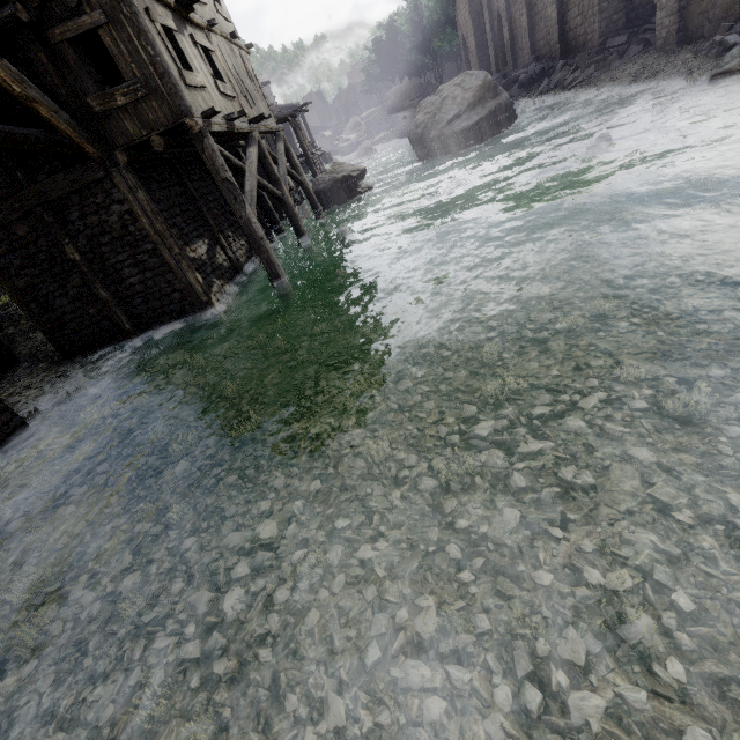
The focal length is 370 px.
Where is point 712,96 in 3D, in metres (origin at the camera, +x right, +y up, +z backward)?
(9.90, 7.89, -10.68)

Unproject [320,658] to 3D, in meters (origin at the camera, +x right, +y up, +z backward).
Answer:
(-0.40, -2.33, -2.99)

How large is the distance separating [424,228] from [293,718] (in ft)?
40.2

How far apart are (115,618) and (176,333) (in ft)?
28.6

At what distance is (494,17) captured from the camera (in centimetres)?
3259

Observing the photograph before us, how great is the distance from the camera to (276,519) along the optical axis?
4.29 m

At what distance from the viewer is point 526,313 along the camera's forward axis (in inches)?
237

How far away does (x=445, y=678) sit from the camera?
2631mm

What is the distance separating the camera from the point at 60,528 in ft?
17.4

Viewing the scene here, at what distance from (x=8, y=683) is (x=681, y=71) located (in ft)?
74.4

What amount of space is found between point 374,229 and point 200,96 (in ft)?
22.8

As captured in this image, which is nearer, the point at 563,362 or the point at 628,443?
the point at 628,443

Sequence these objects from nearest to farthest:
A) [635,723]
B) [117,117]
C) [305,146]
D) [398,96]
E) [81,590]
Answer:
[635,723]
[81,590]
[117,117]
[305,146]
[398,96]

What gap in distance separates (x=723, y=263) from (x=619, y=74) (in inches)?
723

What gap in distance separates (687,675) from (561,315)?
453 centimetres

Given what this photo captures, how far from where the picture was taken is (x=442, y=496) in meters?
3.84

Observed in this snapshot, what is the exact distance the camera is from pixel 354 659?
2.90m

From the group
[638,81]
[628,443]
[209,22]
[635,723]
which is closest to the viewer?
[635,723]

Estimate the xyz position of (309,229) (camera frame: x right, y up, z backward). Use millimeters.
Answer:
(-2969, 6870, -18094)

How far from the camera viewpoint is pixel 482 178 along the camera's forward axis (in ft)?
48.9

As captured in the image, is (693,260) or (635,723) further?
(693,260)

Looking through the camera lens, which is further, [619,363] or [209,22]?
[209,22]

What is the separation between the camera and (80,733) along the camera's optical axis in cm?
308
